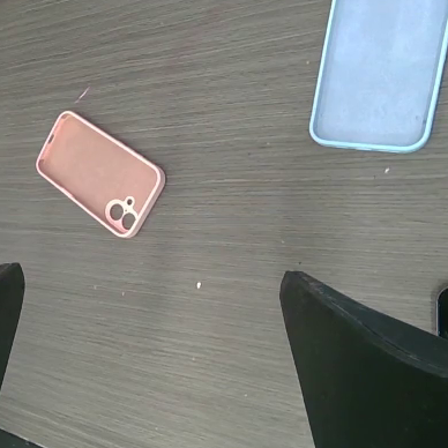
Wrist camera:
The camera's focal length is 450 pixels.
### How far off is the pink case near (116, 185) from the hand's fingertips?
301 millimetres

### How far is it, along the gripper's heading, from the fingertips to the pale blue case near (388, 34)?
236 millimetres

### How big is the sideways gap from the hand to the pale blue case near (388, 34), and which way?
170 millimetres to the right

